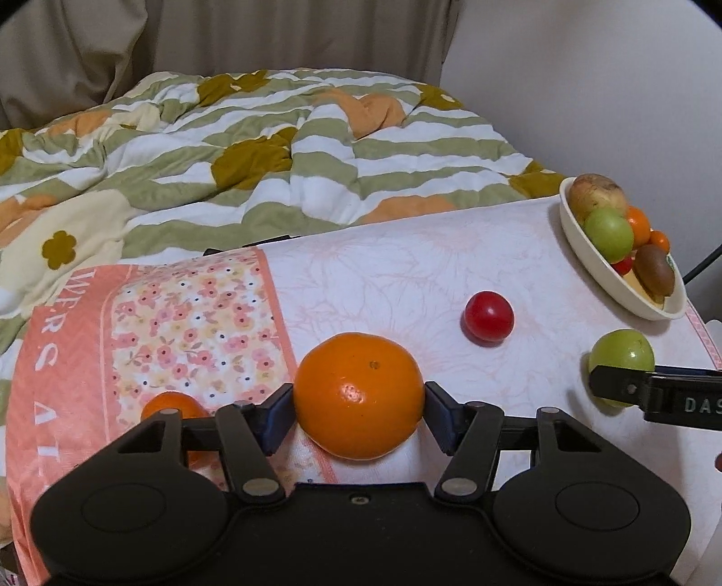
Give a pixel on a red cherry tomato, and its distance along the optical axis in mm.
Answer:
[488,316], 192 mm

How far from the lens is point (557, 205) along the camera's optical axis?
0.322 m

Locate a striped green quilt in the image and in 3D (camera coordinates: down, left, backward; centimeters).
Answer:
[225,149], at (-31.9, 26.3, -56.1)

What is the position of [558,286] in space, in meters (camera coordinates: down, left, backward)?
(-0.024, -0.167, -0.250)

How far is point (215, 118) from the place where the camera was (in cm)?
64.0

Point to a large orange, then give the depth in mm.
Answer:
(358, 396), 124 mm

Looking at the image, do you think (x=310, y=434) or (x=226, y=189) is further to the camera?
(x=226, y=189)

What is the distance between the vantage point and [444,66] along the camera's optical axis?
1050 millimetres

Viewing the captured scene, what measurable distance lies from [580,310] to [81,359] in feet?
1.193

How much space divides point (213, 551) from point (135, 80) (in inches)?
51.52

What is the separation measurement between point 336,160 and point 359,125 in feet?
0.698

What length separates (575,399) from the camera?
193 millimetres

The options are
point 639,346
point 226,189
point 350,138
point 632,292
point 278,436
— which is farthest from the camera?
point 350,138

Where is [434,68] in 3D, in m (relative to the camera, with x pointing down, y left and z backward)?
(-0.993, -0.297, -1.071)

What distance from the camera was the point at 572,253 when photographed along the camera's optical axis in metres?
0.281

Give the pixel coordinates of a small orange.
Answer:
[169, 405]

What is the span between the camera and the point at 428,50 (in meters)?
1.015

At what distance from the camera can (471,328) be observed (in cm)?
19.8

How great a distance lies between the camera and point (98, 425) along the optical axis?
13.4 centimetres

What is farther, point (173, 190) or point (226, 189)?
point (226, 189)

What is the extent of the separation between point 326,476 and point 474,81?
4.283 feet
